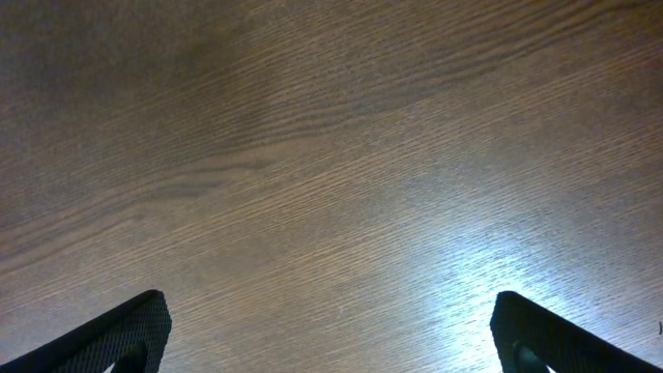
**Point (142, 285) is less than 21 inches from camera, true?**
Yes.

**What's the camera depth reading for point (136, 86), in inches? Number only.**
9.0

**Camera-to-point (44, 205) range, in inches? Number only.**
9.4

